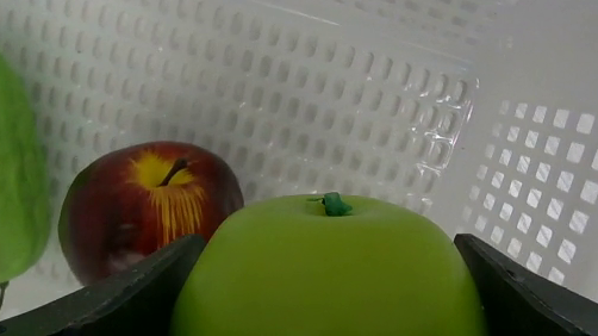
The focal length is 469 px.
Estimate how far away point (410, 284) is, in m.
0.094
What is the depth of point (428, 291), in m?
0.095
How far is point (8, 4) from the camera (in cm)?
23.7
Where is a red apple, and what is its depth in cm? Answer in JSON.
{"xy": [148, 205], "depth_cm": 17.8}
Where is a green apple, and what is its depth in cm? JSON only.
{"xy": [330, 331], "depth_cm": 8.5}
